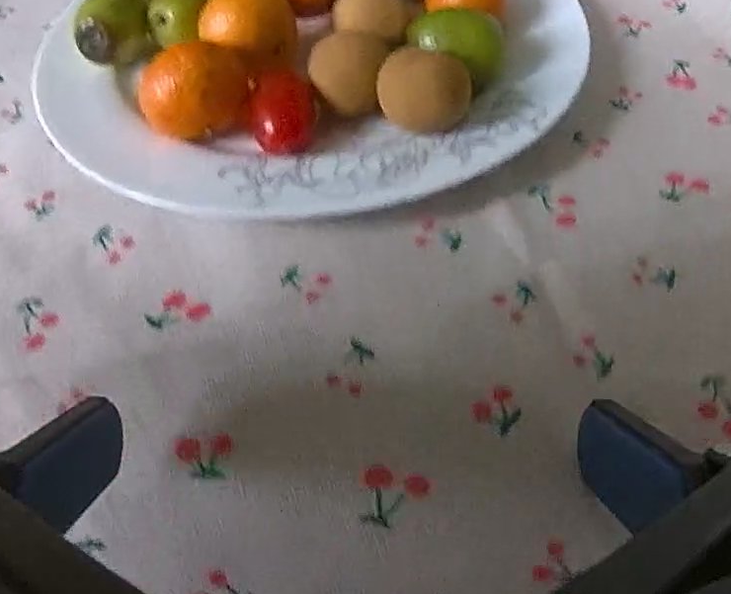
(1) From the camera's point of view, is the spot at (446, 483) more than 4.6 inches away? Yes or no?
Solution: yes
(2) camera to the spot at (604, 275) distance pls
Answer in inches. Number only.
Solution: 8
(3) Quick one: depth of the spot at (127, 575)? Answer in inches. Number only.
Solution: 6
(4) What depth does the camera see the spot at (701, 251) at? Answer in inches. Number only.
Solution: 8
